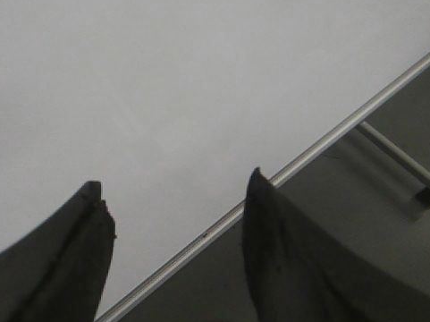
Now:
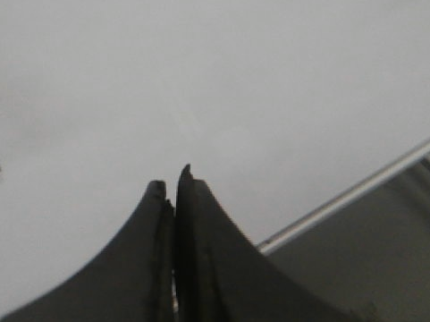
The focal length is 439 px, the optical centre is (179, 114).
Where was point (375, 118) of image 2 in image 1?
[298, 102]
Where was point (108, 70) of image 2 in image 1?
[18, 86]
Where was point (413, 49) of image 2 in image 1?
[327, 33]
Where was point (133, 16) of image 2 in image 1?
[38, 29]
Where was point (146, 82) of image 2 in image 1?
[61, 95]
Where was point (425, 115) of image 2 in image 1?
[344, 94]
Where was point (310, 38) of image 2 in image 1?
[226, 32]
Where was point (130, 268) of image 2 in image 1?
on the gripper
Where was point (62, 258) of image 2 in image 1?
out of view
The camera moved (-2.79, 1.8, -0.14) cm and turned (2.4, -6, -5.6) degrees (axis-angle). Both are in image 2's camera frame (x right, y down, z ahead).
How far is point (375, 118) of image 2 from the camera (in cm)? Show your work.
In image 1: (298, 102)
Lens distortion: small
Corrected for the turn = (298, 102) rotated by (-2.4, 6, 5.6) degrees = (349, 135)
Parallax in x = 349 - 375 = -26 px
Pixels from centre = 349 - 179 = 170 px
Depth = (focal length · move right - pixels from centre · move ahead) / parallax = (439 · (-2.79) - 170 · (-0.14)) / (-26) = (-1224.81 - (-23.8)) / (-26) = -1201.01 / (-26) = 46.2 cm
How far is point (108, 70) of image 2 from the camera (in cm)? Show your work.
In image 1: (18, 86)
Lens distortion: small
Corrected for the turn = (18, 86) rotated by (-2.4, 6, 5.6) degrees = (71, 92)
Parallax in x = 71 - 108 = -37 px
Pixels from centre = 71 - 179 = -108 px
Depth = (focal length · move right - pixels from centre · move ahead) / parallax = (439 · (-2.79) - (-108) · (-0.14)) / (-37) = (-1224.81 - 15.12) / (-37) = -1239.93 / (-37) = 33.5 cm
